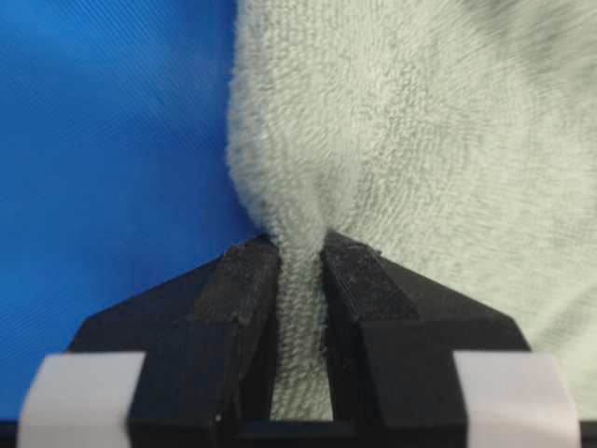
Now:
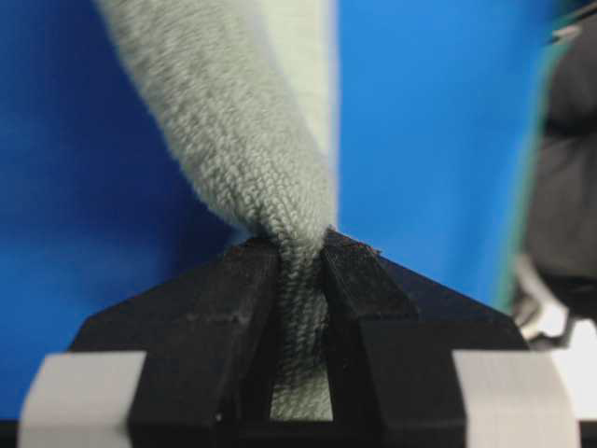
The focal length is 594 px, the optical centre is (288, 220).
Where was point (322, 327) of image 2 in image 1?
moved
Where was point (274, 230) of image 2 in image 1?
moved
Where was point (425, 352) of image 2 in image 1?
on the gripper
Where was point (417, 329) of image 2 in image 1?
on the gripper
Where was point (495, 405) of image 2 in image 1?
on the gripper
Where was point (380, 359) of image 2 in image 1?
on the gripper
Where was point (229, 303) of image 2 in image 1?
on the gripper
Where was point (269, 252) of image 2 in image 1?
on the gripper
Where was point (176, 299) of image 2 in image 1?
on the gripper
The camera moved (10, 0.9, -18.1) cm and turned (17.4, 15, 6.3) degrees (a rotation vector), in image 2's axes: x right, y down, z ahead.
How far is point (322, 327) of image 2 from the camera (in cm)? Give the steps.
In image 1: it moved, so can't triangulate
Depth by eye: about 13.8 cm
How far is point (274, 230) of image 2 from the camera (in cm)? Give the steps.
In image 1: it moved, so can't triangulate
Depth by eye: about 13.6 cm
